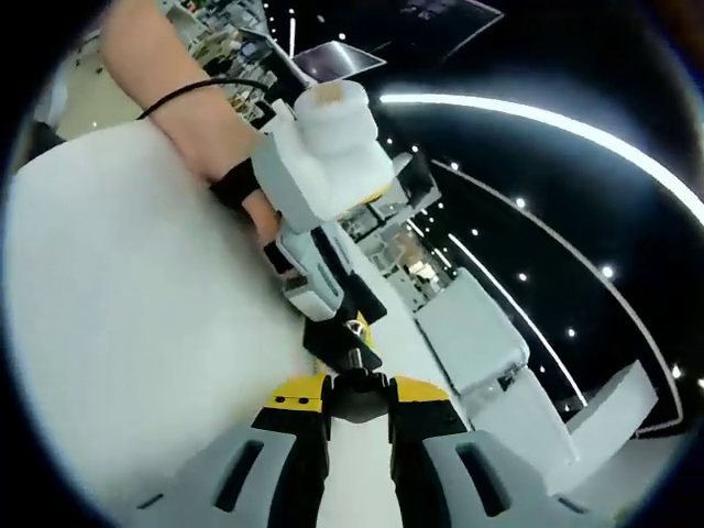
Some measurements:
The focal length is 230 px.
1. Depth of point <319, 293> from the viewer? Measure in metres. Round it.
~0.14 metres.
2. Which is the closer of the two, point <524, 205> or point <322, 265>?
Point <322, 265>.
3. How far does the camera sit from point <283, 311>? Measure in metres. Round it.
~0.15 metres.
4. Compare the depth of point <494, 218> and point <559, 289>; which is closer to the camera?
Point <559, 289>.
